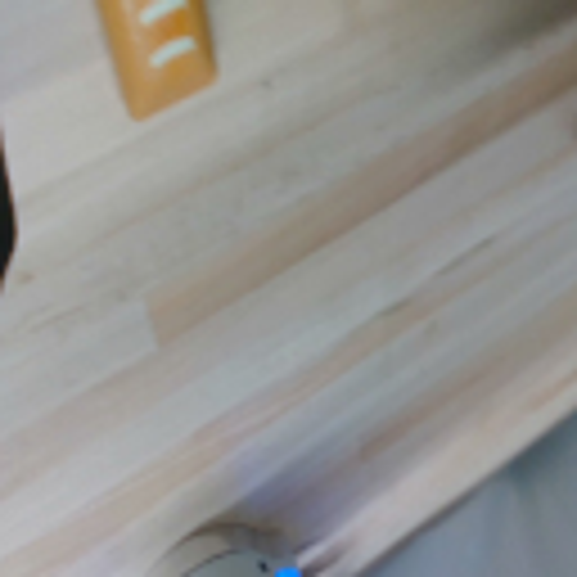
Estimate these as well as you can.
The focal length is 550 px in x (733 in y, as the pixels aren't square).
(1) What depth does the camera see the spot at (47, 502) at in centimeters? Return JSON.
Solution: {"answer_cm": 37.3}
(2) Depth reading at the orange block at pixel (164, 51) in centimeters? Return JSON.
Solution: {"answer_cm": 25.1}
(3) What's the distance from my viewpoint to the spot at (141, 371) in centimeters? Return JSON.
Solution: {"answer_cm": 36.3}
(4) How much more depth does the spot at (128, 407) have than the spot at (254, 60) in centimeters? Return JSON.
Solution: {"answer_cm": 6.4}
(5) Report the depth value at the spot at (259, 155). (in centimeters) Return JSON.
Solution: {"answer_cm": 33.4}
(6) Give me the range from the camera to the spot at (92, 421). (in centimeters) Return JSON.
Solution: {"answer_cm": 36.1}
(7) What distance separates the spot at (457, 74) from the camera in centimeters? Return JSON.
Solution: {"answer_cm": 38.4}
